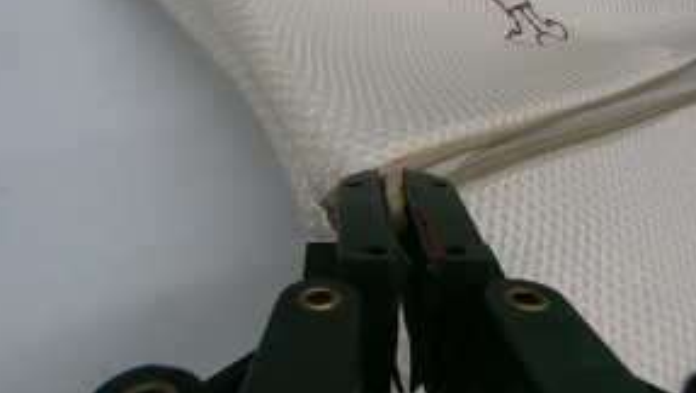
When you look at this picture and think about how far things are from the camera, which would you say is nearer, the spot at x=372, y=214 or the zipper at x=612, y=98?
spot at x=372, y=214

